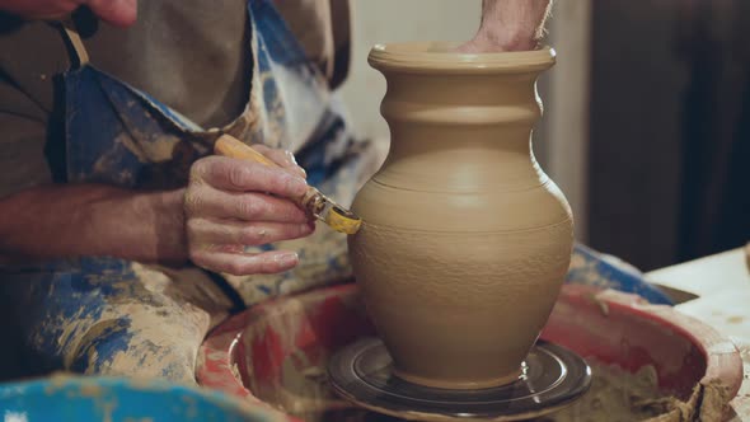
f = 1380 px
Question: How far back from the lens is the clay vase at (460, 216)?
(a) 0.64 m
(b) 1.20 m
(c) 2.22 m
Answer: b

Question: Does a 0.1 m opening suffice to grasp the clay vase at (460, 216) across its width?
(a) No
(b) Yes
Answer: a

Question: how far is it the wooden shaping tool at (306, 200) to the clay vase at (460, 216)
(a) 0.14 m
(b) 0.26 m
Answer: a

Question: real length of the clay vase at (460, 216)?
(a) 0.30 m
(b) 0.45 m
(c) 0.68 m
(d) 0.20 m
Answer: a

